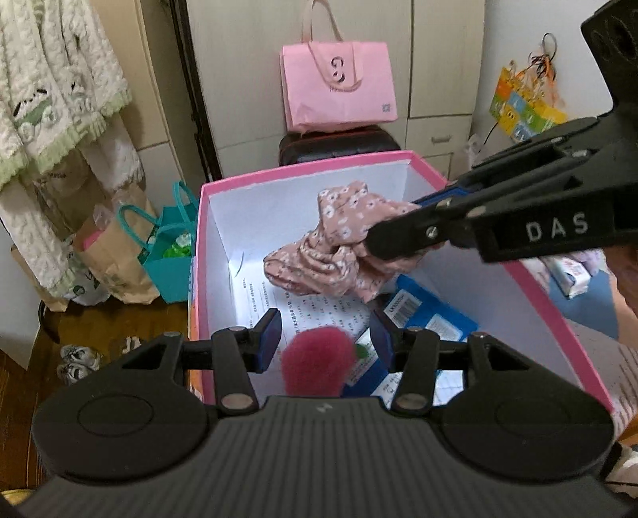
**Checking: how far is the pink floral cloth near (335, 247) from my camera right now? Report lengths in centimeters.**
~16.4 cm

**Checking: how far is the spot at pixel (299, 269) from my camera right now? Report lengths in centimeters.**
~17.8 cm

**Checking: how far is the blue packet near (431, 315) from my camera right now? Report lengths in centimeters.**
~23.3 cm

**Checking: how far is the black suitcase near (339, 146) from my camera right now? Report lengths in centimeters.**
~81.1 cm

